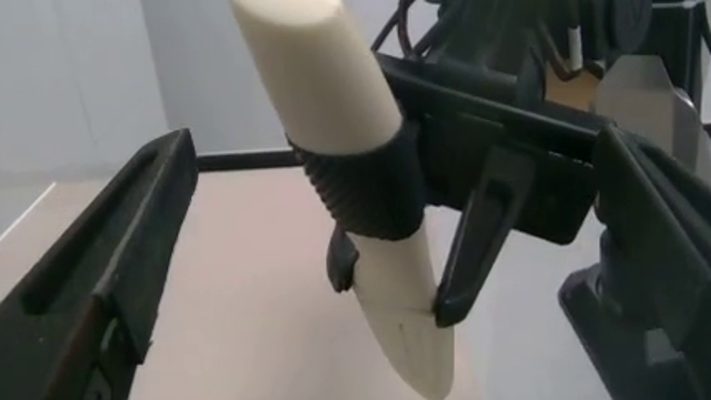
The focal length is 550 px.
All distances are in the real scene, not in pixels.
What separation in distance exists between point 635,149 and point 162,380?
51.3 centimetres

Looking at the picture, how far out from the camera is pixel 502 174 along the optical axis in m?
0.20

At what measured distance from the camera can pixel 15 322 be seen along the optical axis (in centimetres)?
7.6

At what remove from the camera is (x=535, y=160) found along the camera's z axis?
208mm

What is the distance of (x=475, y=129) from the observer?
0.21 meters

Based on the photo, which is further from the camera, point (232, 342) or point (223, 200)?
point (223, 200)

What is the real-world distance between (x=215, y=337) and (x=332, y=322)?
12.2 cm

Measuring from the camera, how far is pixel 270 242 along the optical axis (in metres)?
0.72

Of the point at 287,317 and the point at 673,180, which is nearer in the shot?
the point at 673,180

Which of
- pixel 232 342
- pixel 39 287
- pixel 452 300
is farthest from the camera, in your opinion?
pixel 232 342

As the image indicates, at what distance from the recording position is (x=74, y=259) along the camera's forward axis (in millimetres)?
88

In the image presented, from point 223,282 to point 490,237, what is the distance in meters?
0.52

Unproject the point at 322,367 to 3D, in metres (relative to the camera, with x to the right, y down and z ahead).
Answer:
(-0.033, 0.161, 0.534)

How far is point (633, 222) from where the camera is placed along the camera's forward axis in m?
0.11

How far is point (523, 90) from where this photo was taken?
215 millimetres

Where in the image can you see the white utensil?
(310, 47)

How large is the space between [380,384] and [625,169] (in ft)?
1.44

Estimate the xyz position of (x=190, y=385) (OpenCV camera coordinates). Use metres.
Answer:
(-0.155, 0.174, 0.519)
